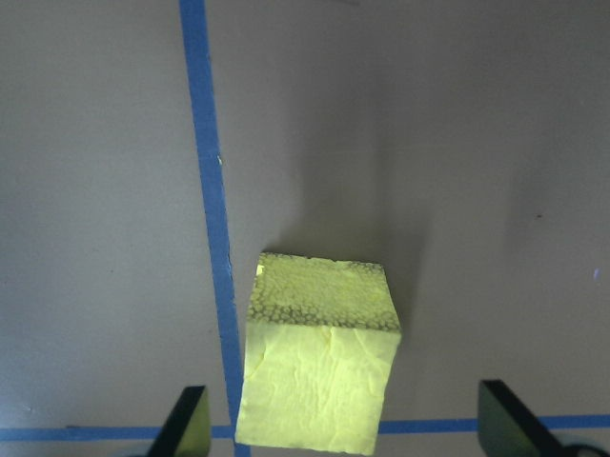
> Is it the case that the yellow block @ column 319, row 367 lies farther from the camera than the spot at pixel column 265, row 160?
No.
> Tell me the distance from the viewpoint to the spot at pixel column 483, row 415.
141 mm.
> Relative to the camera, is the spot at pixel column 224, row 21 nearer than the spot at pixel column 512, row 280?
Yes.
